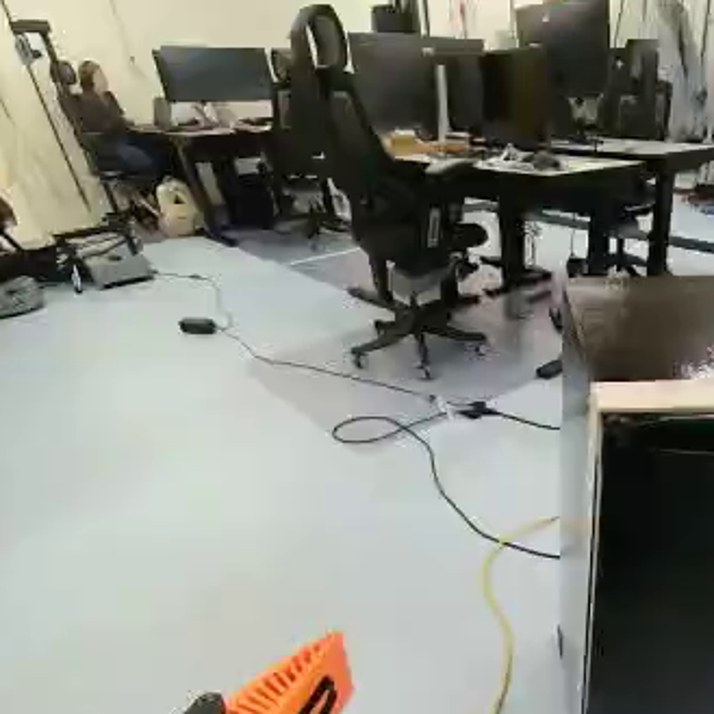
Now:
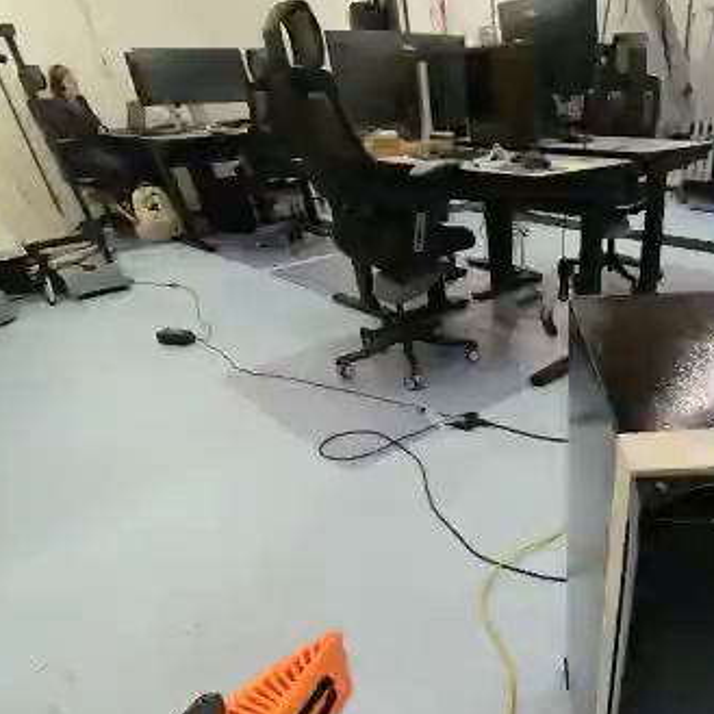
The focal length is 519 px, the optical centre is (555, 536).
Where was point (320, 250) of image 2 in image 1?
[337, 246]
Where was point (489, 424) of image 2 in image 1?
[495, 413]
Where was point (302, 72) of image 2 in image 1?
[326, 72]
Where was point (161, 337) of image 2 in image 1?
[184, 326]
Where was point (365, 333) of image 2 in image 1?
[379, 325]
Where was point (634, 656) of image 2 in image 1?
[603, 579]
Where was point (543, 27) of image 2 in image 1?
[557, 31]
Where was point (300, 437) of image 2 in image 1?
[315, 422]
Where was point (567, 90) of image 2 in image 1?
[580, 93]
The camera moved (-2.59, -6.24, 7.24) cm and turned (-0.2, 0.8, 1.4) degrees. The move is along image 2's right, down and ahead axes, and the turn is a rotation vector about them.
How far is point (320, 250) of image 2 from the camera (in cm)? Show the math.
In image 1: (337, 246)
Lens distortion: small
Without the rotation = (337, 246) rotated by (0.2, -0.8, -1.4) degrees = (321, 247)
Parallax in y = 247 - 250 = -3 px, too small to triangulate
Depth by eye: about 422.3 cm
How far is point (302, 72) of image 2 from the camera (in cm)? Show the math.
In image 1: (326, 72)
Lens distortion: too large to triangulate
Depth by eye: about 152.0 cm
